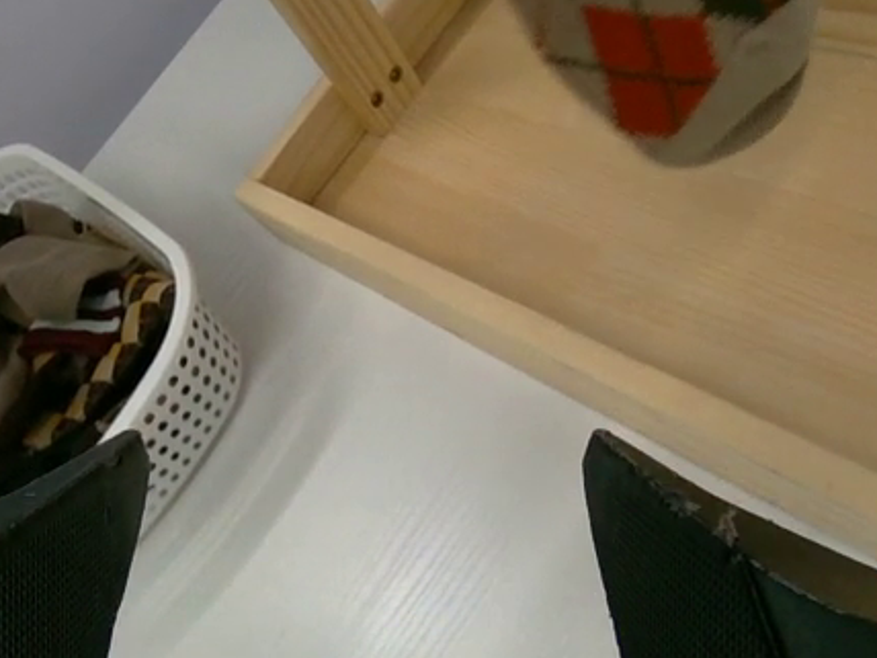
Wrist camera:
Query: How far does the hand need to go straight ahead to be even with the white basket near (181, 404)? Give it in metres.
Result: 0.175m or so.
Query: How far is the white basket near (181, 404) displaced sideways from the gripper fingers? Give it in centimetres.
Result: Probably 10.6cm left.
